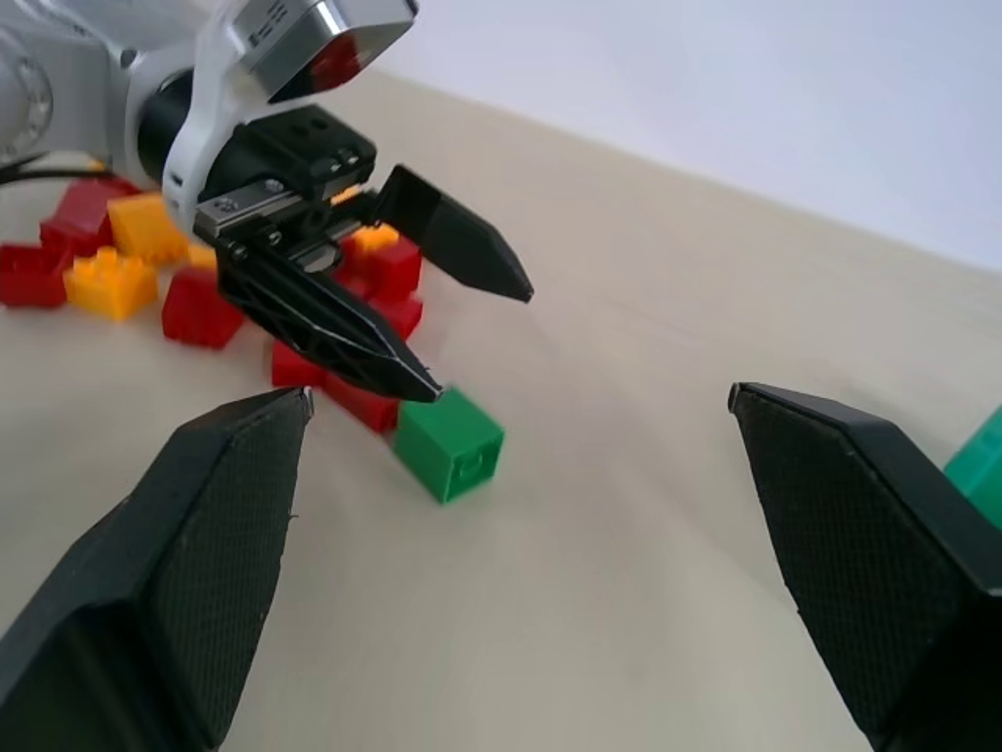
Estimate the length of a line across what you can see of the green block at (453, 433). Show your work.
Real span ≈ 4.0 cm
Edge pixels: (414, 473), (478, 408)
Span in pixels = √((478 − 414)² + (473 − 408)²) = 91 px
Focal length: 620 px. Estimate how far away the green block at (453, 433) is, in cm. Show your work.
Distance from the camera = focal length × real span / span in pixels = 620 × 4.0 / 91 = 27.3 cm
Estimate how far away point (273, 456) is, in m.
0.086
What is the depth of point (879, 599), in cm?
6.6
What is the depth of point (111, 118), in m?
0.225
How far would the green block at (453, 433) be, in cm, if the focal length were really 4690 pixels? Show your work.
Distance from the camera = focal length × real span / span in pixels = 4690 × 4.0 / 91 = 206.2 cm
